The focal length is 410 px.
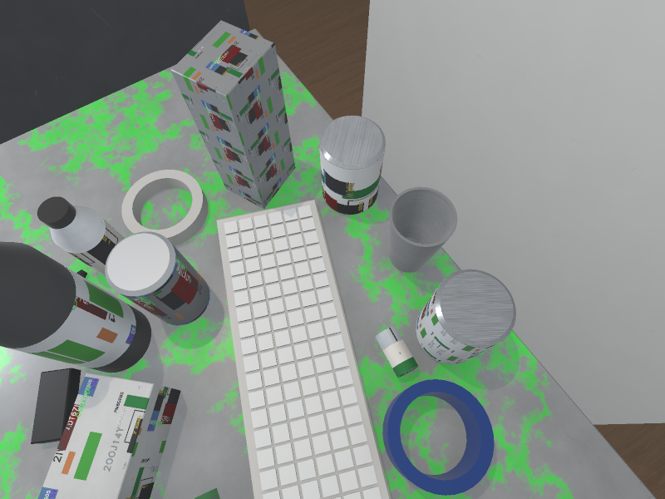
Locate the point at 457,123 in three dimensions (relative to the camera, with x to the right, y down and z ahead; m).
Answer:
(0.233, -0.234, 0.762)

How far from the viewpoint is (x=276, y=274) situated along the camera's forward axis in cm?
48.8

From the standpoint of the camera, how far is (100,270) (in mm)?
488

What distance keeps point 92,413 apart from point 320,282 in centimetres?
25.8

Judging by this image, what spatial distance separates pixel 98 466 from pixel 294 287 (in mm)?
249

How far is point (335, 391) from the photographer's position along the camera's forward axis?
0.434 metres

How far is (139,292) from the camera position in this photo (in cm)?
37.3

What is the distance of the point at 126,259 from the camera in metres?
0.384

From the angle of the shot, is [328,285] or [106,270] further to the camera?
[328,285]

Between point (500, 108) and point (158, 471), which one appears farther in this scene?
point (500, 108)

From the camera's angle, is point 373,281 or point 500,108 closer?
point 373,281

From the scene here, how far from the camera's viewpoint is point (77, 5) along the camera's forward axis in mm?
563

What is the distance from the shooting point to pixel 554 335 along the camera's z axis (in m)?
0.853

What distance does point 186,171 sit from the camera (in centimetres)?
57.0

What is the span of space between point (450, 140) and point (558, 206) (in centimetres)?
24.6

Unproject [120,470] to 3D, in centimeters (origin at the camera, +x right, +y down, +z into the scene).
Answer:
(-18.4, 19.2, 35.7)

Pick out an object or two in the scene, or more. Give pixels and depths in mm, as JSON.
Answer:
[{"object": "cup", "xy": [419, 225], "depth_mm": 493}, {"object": "can", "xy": [157, 278], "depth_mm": 376}]

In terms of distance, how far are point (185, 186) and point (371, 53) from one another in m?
0.557
